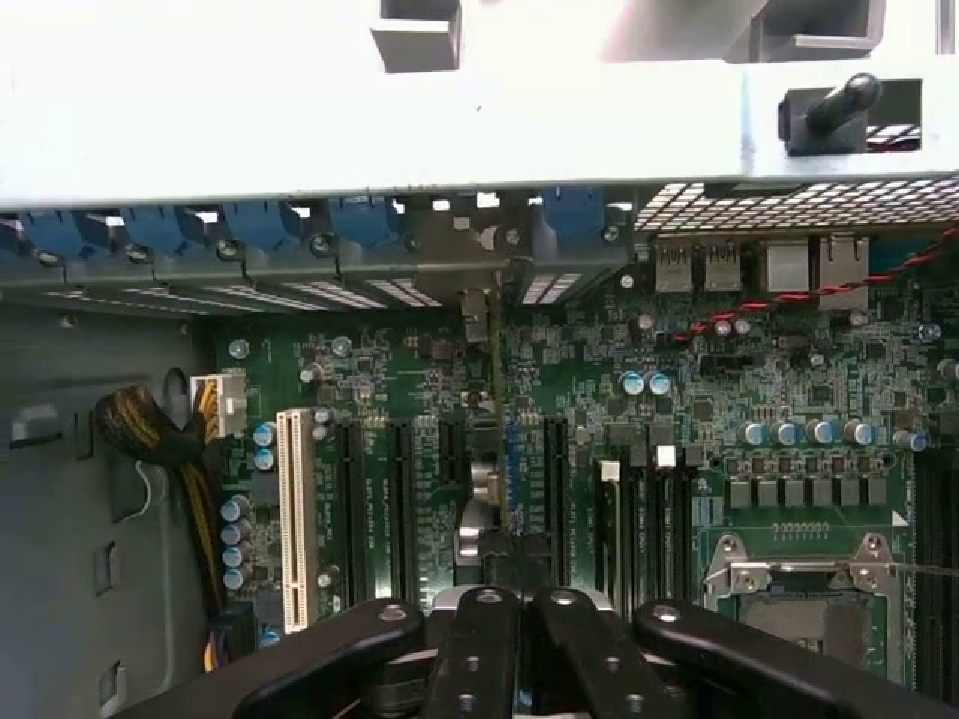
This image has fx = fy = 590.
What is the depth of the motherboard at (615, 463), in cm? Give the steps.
Real size ≈ 27.4 cm
Opposite edges: (227, 439), (916, 483)
Size in the image = √((916 − 227)² + (483 − 439)²) = 690 px
Depth = focal length × real size ÷ size in the image = 590 × 27.4 ÷ 690 = 23.4 cm
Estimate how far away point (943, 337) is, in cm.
22.7
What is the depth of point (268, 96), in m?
0.084
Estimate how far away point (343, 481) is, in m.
0.233
